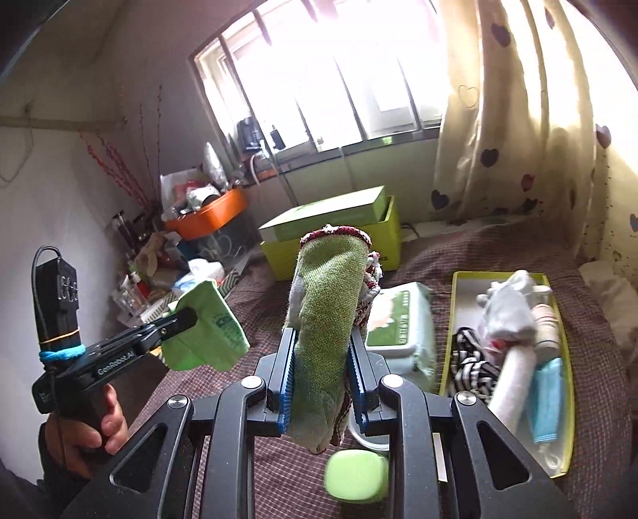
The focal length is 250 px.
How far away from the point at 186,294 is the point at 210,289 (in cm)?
2.4

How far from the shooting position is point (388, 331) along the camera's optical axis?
0.834 ft

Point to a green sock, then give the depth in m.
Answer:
(327, 319), 0.101 m

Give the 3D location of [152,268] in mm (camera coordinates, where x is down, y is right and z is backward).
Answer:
(-12, -598, -742)

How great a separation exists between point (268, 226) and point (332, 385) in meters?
0.428

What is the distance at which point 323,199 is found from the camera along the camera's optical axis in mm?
658

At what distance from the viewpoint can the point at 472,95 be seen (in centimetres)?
33.0

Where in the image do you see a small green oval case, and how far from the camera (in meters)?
(357, 475), 0.146 meters

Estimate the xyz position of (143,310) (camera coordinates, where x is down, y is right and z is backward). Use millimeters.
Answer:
(133, -590, -671)

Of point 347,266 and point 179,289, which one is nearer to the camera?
point 347,266

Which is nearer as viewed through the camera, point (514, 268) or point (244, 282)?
point (514, 268)

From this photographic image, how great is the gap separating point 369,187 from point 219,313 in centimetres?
50.3

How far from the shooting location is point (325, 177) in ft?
2.044

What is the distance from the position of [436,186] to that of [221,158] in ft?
2.138

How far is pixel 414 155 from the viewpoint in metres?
0.499

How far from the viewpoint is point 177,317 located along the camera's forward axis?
0.626 feet

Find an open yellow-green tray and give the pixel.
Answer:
[570,399]

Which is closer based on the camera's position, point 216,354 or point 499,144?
point 216,354

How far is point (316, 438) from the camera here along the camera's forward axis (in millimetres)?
89

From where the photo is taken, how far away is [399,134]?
488 millimetres
